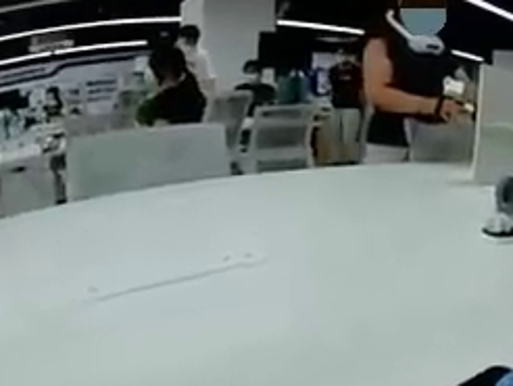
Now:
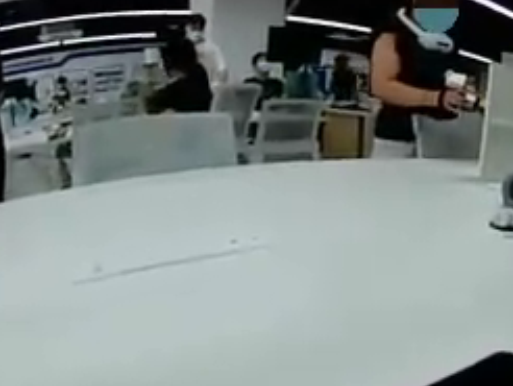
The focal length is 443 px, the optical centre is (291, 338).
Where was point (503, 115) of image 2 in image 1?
[496, 117]
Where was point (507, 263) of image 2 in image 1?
[504, 274]
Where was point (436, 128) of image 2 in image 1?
[428, 132]
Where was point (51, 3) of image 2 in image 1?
[40, 13]
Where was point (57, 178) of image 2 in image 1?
[51, 191]
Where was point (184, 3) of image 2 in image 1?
[174, 10]
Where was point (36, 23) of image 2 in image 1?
[26, 35]
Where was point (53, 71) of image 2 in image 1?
[45, 82]
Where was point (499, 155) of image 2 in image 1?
[492, 157]
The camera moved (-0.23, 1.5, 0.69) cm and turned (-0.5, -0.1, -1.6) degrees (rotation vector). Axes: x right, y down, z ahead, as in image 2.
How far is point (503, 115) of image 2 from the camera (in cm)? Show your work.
In image 1: (496, 117)
Lens distortion: too large to triangulate
Depth by eye ≈ 110.9 cm
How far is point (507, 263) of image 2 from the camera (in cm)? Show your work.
In image 1: (504, 274)
Lens distortion: too large to triangulate
Depth by eye ≈ 64.0 cm
